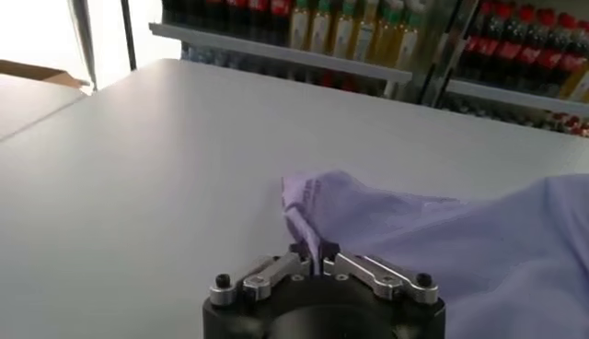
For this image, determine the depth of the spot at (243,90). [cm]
Approximately 47.5 cm
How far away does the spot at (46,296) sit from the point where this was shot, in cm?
Approximately 18.3 cm
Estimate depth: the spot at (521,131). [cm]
Approximately 54.0 cm
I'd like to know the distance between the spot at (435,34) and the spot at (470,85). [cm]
Approximately 23.5 cm
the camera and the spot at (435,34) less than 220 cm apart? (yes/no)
Yes
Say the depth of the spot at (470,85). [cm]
Approximately 102.4 cm
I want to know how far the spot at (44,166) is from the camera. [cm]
Approximately 27.0 cm
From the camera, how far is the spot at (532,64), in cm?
Approximately 100.2 cm
